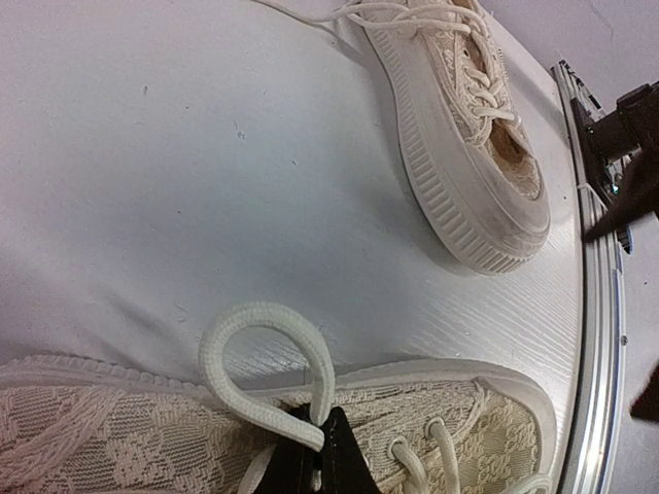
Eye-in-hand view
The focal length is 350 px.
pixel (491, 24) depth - 405 mm.
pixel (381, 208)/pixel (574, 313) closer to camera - Pixel (381, 208).
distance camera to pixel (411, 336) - 169 mm.
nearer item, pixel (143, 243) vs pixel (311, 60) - Pixel (143, 243).
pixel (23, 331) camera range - 96 mm.
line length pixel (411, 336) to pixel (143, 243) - 132 mm.
